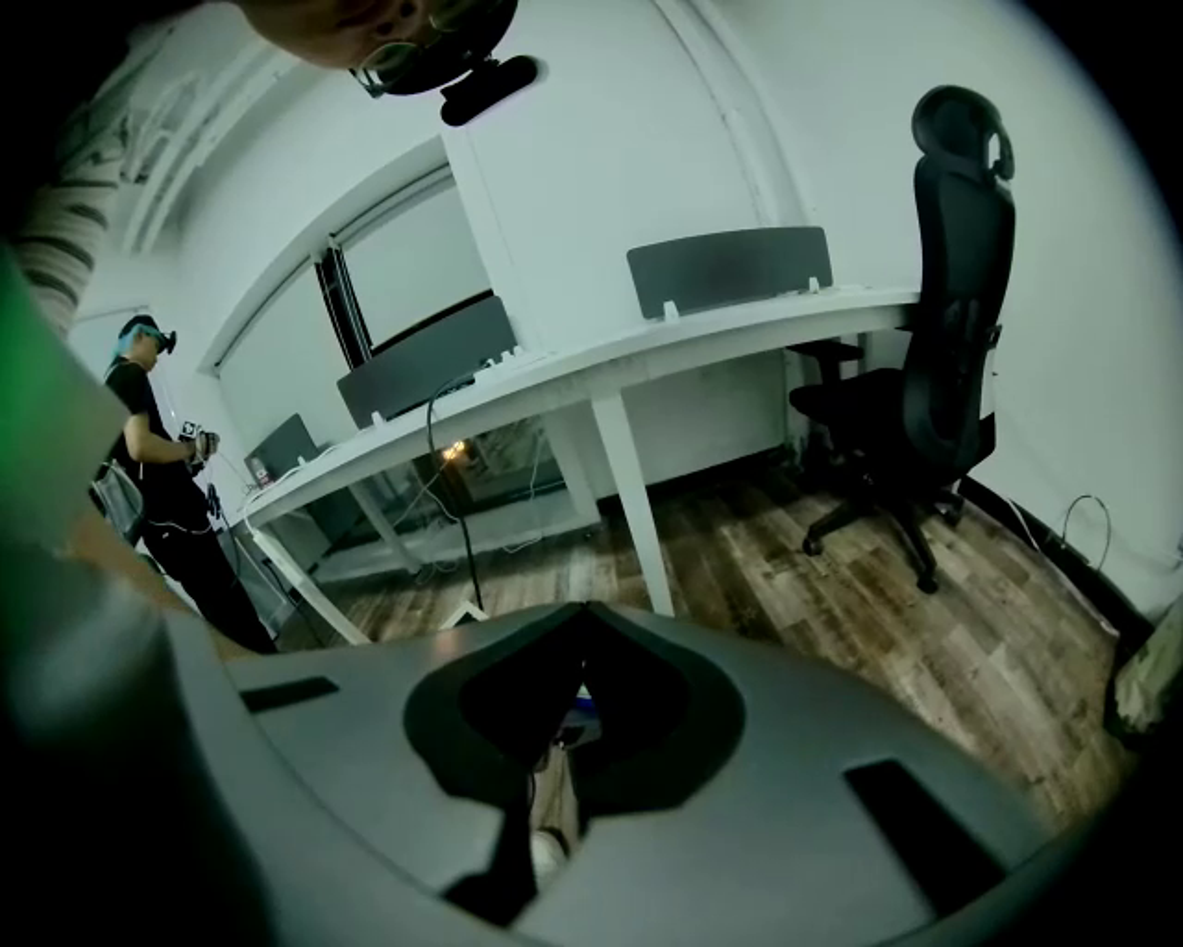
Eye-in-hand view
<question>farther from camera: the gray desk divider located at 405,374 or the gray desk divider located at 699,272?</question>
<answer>the gray desk divider located at 405,374</answer>
